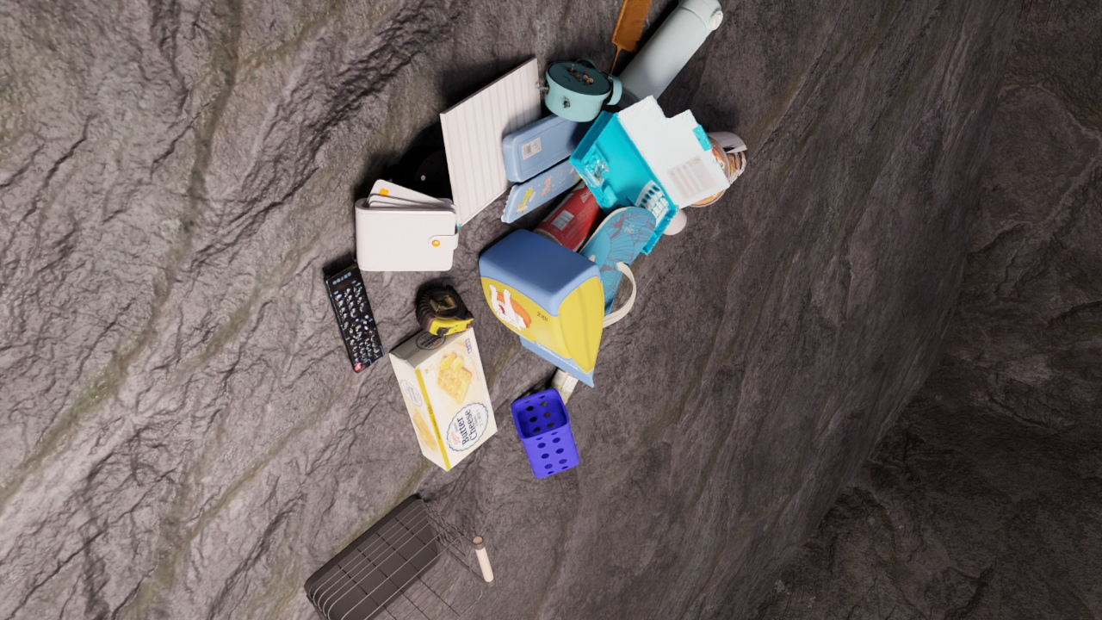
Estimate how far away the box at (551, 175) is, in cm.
108.1
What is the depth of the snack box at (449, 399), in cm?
111.3
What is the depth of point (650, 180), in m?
1.10
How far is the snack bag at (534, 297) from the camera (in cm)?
112.9
